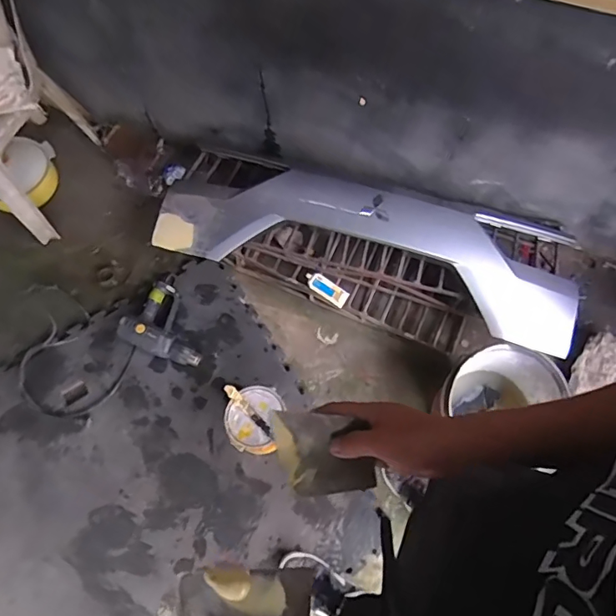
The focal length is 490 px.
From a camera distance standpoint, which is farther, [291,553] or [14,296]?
[14,296]

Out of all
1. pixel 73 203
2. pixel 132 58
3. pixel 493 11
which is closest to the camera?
pixel 493 11

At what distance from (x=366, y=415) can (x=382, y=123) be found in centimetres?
109.5

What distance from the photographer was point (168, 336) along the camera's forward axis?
1460 mm

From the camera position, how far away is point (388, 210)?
1389mm

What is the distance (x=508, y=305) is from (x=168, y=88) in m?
1.245

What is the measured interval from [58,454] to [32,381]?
22.7cm

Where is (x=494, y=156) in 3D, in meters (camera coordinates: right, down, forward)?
(0.526, -0.427, 1.349)

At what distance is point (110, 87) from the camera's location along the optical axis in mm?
1637

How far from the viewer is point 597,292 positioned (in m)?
1.555

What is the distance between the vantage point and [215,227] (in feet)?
4.765

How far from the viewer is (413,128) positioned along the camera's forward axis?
134.1 centimetres

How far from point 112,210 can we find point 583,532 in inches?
68.15

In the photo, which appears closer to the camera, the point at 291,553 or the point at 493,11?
the point at 493,11

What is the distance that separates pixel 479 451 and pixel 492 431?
0.070 feet

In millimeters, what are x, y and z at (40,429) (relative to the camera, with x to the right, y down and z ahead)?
(-747, 338, 1422)

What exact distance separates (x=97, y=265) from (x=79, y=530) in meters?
0.796

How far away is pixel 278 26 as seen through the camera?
117.9 cm

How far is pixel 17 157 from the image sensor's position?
1685mm

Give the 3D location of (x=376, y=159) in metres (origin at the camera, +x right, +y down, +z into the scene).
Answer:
(0.215, -0.463, 1.509)

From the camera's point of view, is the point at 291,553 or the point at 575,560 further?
the point at 291,553

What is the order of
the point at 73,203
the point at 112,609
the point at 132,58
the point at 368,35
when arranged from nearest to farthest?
the point at 368,35
the point at 112,609
the point at 132,58
the point at 73,203

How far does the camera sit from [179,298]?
5.106 feet
